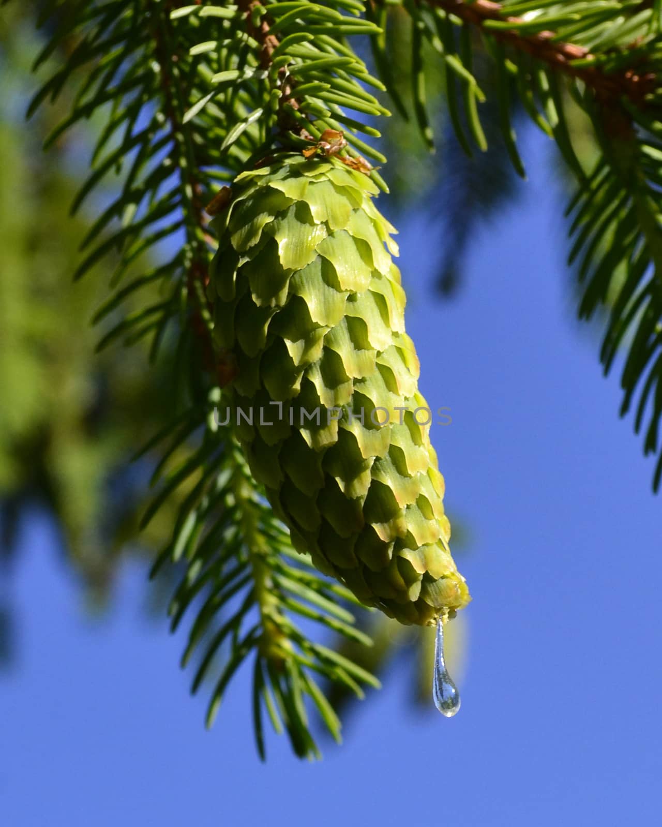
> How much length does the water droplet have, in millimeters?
20 millimetres.
